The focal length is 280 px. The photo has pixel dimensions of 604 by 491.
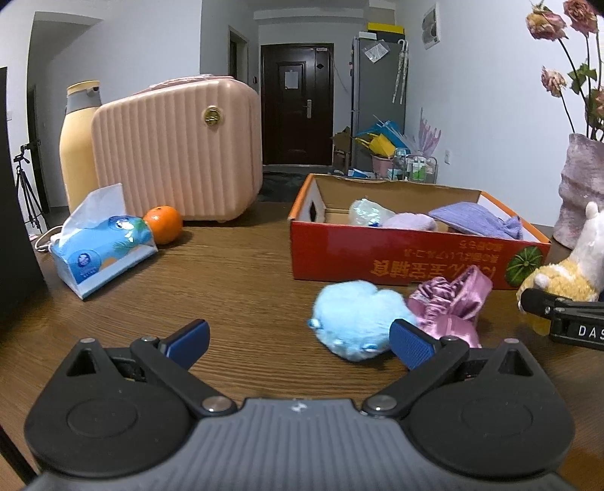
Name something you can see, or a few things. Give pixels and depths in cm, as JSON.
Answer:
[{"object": "lilac plush", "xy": [411, 221], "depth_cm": 34.2}, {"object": "lilac cloth", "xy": [475, 219], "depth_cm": 32.5}, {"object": "light blue fluffy toy", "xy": [359, 321], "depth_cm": 20.3}, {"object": "pink ribbed case", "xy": [177, 150], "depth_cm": 38.8}, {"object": "yellow bottle", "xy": [77, 143], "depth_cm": 39.8}, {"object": "purple satin scrunchie", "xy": [453, 302], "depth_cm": 20.0}]

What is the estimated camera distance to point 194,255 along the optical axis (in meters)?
0.365

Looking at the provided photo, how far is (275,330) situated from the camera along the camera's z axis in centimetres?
24.4

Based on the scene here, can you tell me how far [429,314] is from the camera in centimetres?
21.0

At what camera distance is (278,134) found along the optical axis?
175.80 inches

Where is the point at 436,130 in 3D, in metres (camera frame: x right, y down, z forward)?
(0.994, -0.888, 1.761)

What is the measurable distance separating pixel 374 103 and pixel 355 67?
16.82 inches

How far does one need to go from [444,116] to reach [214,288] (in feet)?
6.356

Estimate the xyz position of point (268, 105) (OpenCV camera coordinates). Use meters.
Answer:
(-0.527, -2.440, 4.229)

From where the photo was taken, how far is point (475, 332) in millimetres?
161

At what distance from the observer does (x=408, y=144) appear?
2.059 metres

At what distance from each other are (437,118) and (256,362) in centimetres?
210.8

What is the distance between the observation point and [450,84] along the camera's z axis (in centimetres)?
139.9

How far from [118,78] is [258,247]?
10.265ft

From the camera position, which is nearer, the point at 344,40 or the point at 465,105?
the point at 465,105

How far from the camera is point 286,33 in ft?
11.577

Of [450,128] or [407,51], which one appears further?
[407,51]

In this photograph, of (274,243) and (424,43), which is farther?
(424,43)
